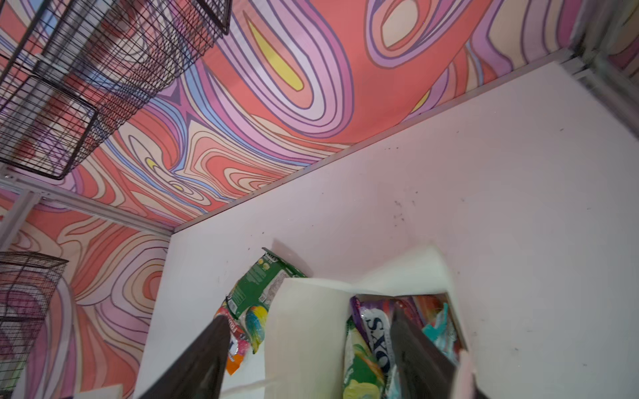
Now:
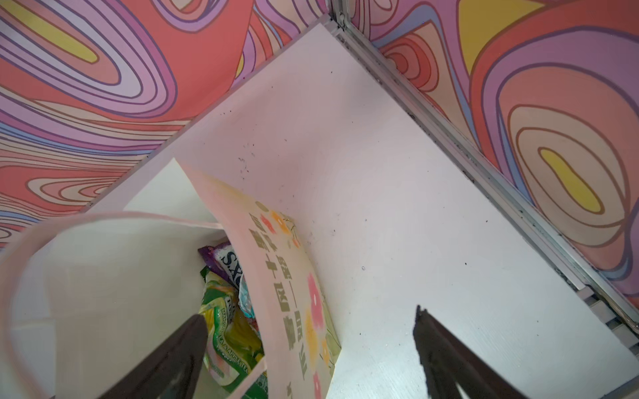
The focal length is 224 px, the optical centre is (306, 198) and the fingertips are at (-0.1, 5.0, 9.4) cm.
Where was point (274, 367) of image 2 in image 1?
out of view
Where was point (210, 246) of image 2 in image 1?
[358, 299]
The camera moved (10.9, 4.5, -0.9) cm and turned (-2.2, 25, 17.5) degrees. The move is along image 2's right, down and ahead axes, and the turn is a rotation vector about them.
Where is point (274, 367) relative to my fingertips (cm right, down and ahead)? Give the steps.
Same point in image 1: out of view, so can't triangulate
Estimated depth ≈ 12.1 cm
Right of the camera ≈ -1.7 cm
Down from the camera ≈ 8.6 cm
Offset = (right, down, depth) - fingertips = (-1.7, 8.6, 12.1) - (-0.1, 5.0, 9.4) = (-1.6, 3.6, 2.7) cm
If I closed now, would that point be between the fingertips? no
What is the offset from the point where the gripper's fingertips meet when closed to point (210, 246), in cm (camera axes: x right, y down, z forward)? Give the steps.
Same point in image 1: (358, 299)
Lens distortion: small
Without the rotation = (358, 299) rotated by (2.2, -25, -17.5) degrees = (286, 281)
Disparity in x = 286 - 210 = 76 px
Pixels from centre = 286 - 306 = -20 px
Depth = (focal length · move right - pixels from centre · move ahead) / disparity = (224 · 10.9 - (-20) · (-0.9)) / 76 = (2441.6 - 18) / 76 = 2423.6 / 76 = 31.9 cm
Right of the camera ≈ -13.6 cm
Down from the camera ≈ 6.4 cm
Offset = (right, down, depth) - fingertips = (-13.6, 6.4, 31.9) - (-0.1, 5.0, 9.4) = (-13.5, 1.4, 22.5) cm
If I closed now, would that point be between the fingertips? no
